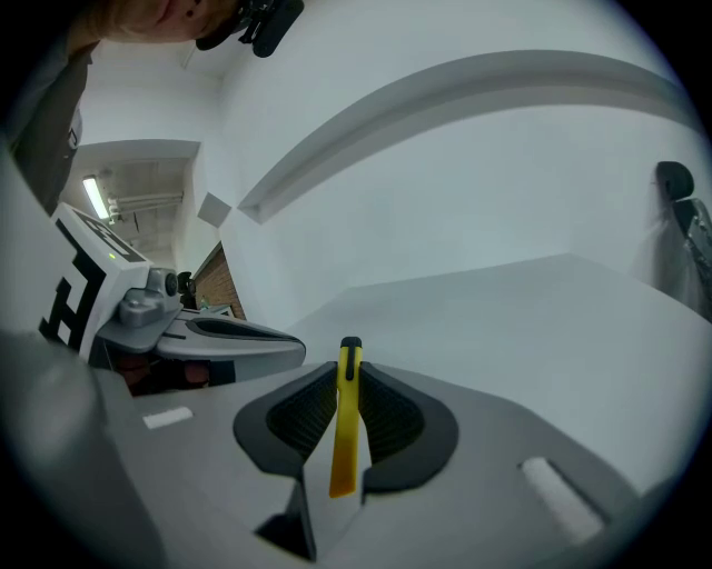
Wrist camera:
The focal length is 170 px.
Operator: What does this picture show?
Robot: A fisheye view from a gripper shows its dark jaws holding a slim yellow and black object in front of a white surface.
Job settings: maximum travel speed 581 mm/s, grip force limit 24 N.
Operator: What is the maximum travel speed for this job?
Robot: 581 mm/s
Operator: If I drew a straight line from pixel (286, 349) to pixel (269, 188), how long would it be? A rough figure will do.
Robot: 115 cm
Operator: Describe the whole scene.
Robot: The gripper's dark, ridged jaws hold a narrow yellow object with a black tip, with a plain white surface and white walls beyond. On the left is another grey device with a white housing marked in black, and part of a person's face shows at the top left. A lit ceiling light and a patch of brick wall are visible in the background.
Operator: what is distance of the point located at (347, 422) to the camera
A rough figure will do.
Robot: 9 cm
